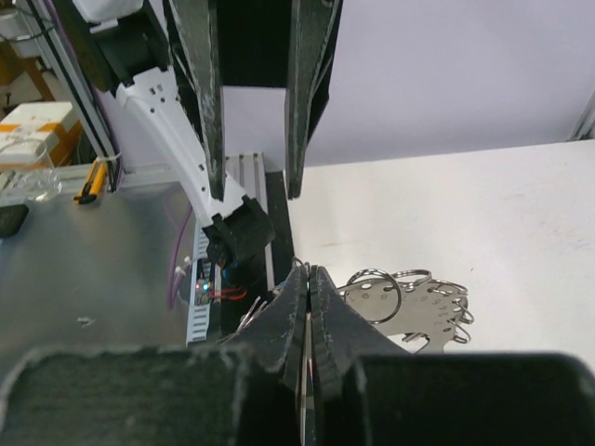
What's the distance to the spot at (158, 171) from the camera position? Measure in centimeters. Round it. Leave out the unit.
83

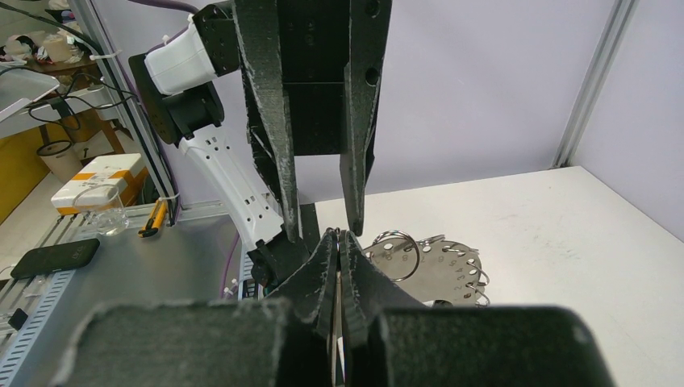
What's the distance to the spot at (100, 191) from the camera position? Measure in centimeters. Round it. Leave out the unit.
113

